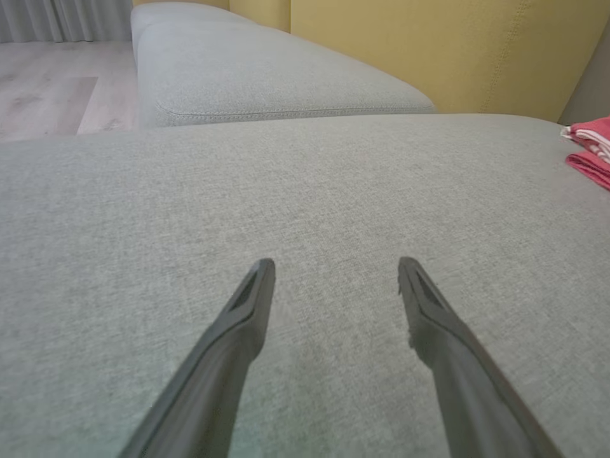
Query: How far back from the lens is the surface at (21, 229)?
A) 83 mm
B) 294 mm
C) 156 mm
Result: C
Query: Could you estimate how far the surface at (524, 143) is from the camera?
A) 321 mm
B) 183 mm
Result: A
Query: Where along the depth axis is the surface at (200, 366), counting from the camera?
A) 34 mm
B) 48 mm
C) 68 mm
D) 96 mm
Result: C
